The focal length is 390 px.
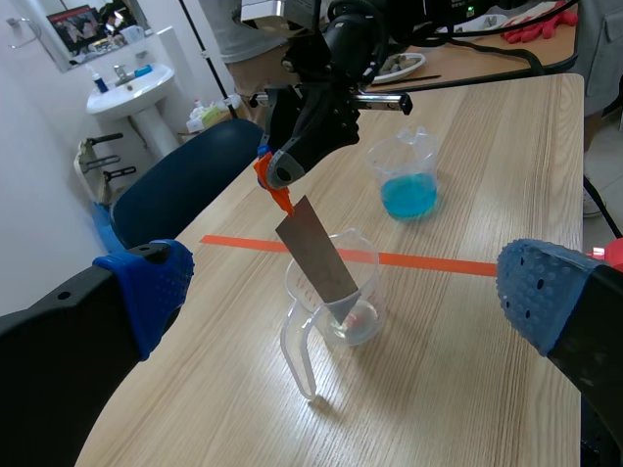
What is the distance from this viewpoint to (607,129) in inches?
69.98

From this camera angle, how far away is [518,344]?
340 millimetres

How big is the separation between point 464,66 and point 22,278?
4.621 ft

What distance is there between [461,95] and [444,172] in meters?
0.289

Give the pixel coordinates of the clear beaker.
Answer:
[298, 351]

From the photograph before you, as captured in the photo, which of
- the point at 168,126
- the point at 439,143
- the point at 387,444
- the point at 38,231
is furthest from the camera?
the point at 168,126

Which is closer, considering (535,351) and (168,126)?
(535,351)

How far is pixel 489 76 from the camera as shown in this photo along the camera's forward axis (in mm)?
806

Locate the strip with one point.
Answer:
(315, 254)

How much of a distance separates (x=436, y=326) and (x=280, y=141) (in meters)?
0.234

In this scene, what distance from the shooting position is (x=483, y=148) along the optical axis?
604mm

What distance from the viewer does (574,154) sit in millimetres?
523

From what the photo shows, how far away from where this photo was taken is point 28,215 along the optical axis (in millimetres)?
1435

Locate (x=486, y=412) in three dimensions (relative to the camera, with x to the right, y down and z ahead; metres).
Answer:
(0.141, 0.145, 0.304)

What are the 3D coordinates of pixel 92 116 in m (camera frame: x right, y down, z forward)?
(-1.372, -0.732, 2.414)

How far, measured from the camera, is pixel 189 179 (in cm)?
82.0

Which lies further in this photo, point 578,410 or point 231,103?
point 231,103

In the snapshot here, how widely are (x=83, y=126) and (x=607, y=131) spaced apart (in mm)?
2852

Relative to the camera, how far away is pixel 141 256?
93 mm
